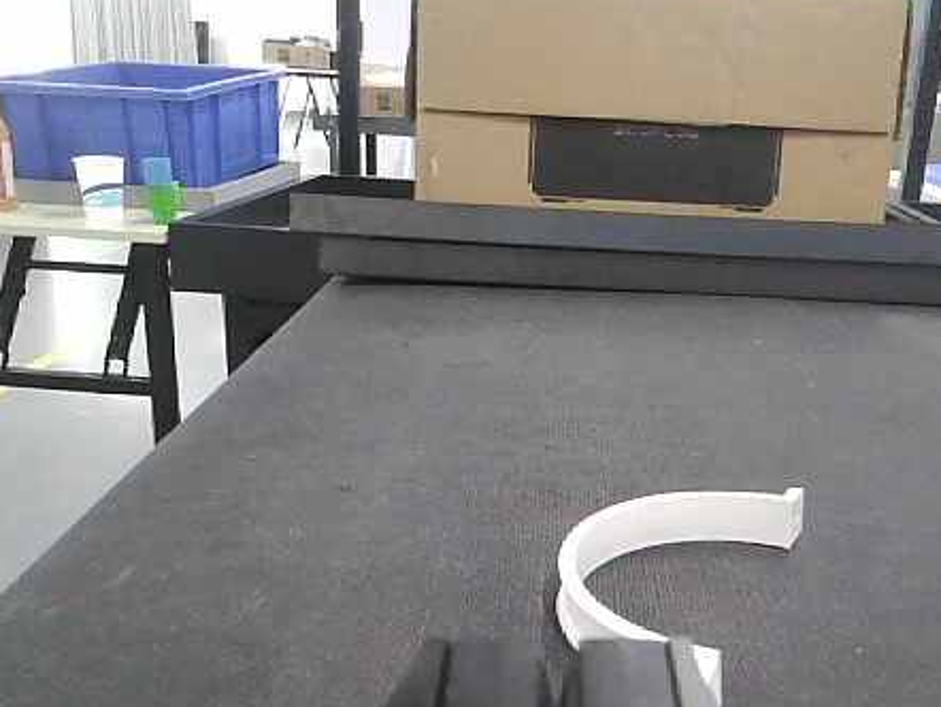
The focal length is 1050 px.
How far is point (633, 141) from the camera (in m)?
1.039
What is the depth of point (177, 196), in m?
1.559
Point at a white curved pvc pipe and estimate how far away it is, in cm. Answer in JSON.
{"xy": [748, 518], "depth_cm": 52.8}
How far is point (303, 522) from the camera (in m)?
0.539
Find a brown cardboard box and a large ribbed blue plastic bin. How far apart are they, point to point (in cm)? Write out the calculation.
Brown cardboard box: at (588, 92), depth ≈ 102.7 cm
Large ribbed blue plastic bin: at (201, 116), depth ≈ 165.6 cm
Offset in the image plane ≈ 59.7 cm
Depth offset = 165.6 − 102.7 = 62.9 cm
Distance = √(offset in the image plane² + depth offset²) = √(59.7² + 62.9²) = 86.7 cm
